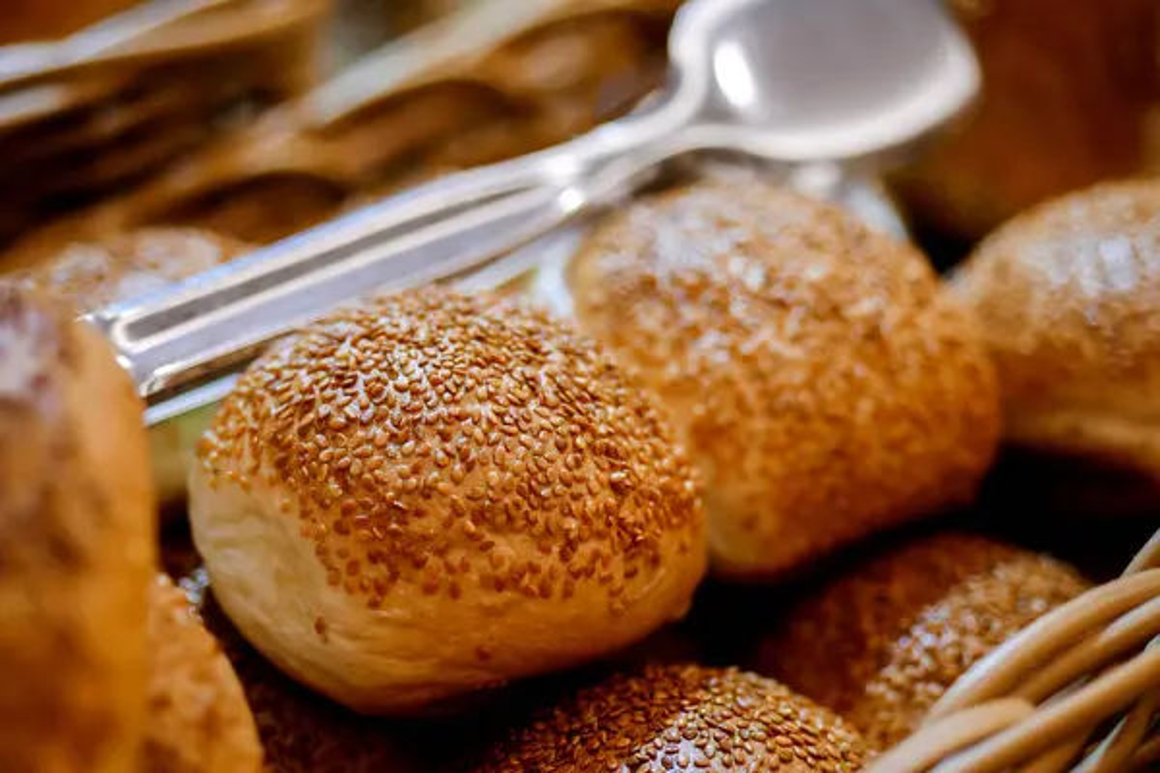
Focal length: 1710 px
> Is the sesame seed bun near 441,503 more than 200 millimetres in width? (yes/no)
no
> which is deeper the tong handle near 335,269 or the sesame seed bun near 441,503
tong handle
